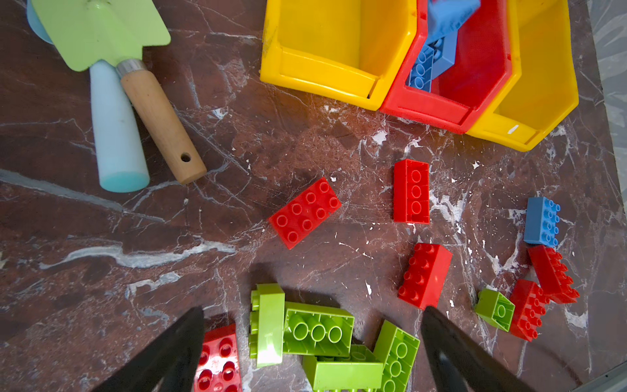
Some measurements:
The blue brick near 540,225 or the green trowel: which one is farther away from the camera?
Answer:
The blue brick.
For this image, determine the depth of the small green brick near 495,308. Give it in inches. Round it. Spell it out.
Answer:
Ten inches.
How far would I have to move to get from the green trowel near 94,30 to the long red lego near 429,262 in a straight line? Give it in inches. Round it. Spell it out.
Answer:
Thirteen inches.
